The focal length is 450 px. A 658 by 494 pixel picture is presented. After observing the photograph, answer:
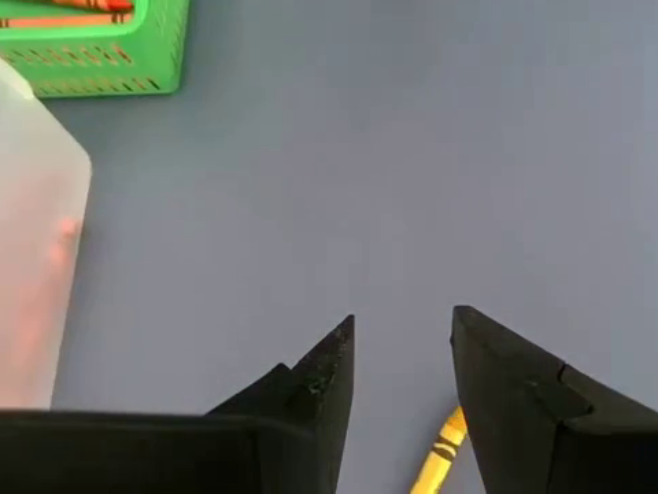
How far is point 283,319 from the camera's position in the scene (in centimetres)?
18.2

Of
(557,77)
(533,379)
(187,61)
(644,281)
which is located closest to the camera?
(533,379)

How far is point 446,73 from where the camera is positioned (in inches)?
7.91

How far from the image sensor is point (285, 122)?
0.671 ft

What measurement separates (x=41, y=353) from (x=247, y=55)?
0.157 metres

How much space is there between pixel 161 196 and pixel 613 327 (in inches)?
7.75

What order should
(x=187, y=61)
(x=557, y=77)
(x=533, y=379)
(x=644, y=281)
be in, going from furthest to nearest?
1. (x=187, y=61)
2. (x=557, y=77)
3. (x=644, y=281)
4. (x=533, y=379)

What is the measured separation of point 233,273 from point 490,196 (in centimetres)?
11.3

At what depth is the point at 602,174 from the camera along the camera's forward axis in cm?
18.0

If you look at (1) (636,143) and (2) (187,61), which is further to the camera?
(2) (187,61)

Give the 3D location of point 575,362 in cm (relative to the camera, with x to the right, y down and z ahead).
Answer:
(9.4, 4.4, 16.4)

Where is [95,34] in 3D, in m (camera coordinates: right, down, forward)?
(-0.086, -0.078, 0.168)

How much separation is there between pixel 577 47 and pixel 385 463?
198mm

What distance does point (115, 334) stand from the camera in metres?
0.189

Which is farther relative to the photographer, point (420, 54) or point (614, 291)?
point (420, 54)

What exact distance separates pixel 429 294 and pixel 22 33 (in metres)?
0.182

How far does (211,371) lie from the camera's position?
0.591 ft

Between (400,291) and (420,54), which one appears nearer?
(400,291)

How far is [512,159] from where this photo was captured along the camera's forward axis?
187 millimetres

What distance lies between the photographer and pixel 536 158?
0.609 feet

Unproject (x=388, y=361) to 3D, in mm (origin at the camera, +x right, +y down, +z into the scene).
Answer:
(24, 45, 173)

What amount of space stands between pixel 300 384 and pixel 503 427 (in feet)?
0.116

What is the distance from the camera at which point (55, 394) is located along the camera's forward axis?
0.185m
